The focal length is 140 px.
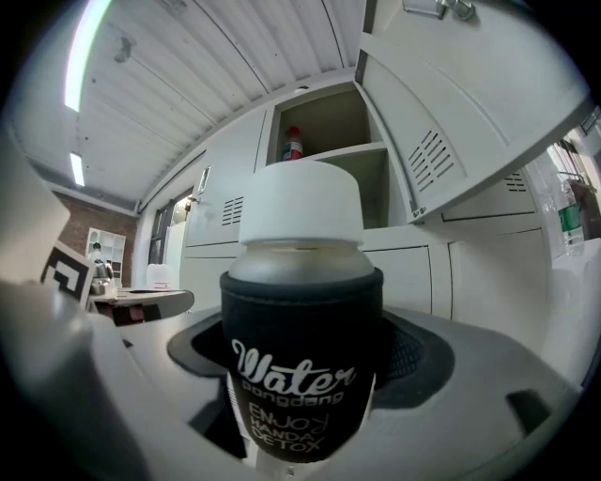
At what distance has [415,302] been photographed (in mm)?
139

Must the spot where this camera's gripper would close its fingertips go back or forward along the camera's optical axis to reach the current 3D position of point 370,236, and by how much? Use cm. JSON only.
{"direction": "forward", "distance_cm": 7.2}

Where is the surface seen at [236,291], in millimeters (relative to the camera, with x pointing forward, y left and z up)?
(72, 36, -28)

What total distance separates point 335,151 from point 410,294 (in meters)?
0.304

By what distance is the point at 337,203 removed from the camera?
79mm

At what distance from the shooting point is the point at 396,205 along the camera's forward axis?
26.4cm

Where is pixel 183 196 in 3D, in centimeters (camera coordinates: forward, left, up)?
(201.8, 208.2, 78.4)

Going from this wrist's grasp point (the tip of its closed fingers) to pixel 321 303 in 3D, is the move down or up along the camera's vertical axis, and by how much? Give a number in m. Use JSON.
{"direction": "up", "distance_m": 0.023}

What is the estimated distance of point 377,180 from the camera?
36.2cm

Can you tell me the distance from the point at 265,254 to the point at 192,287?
0.366 metres

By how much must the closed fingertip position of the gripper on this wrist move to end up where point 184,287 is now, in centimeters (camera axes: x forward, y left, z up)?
(21.7, 32.4, -7.7)

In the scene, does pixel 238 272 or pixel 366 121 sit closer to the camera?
pixel 238 272

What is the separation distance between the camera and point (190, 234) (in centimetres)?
35.2

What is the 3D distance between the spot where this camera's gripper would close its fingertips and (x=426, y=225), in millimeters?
191

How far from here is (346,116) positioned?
1.182ft

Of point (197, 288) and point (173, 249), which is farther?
point (173, 249)

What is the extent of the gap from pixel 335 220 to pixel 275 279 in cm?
4.6

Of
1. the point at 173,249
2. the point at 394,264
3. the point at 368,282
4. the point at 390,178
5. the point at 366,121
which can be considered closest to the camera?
the point at 368,282

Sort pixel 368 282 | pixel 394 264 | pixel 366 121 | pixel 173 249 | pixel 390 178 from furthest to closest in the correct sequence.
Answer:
pixel 173 249 > pixel 366 121 > pixel 390 178 > pixel 394 264 > pixel 368 282

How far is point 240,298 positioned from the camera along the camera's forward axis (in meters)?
0.069

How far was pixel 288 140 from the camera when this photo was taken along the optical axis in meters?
0.401

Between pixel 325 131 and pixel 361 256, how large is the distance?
0.529m

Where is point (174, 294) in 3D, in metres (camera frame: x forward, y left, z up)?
(0.136, 0.159, -0.067)

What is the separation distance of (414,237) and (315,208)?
0.160m

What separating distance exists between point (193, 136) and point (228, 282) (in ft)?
7.247

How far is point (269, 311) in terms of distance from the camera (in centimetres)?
6.3

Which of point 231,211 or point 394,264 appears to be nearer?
point 394,264
